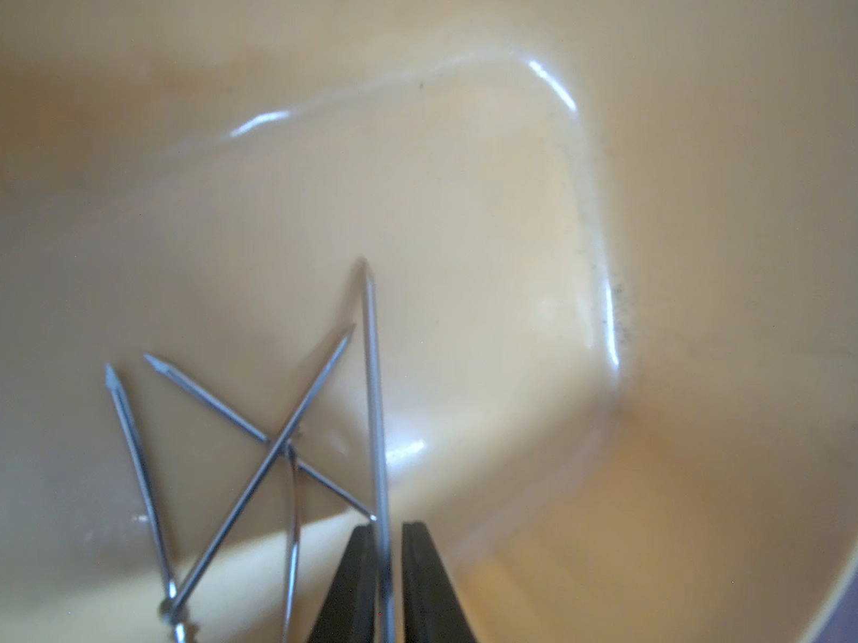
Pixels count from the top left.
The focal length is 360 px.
wrist image vertical delta from the tool axis to the shallow yellow plastic storage box at (471, 182) - Up by 77 millimetres.
the shallow yellow plastic storage box at (471, 182) distance to camera - 100 millimetres.
the shallow yellow plastic storage box at (471, 182) L-R distance from jaws - Right by 22 millimetres.
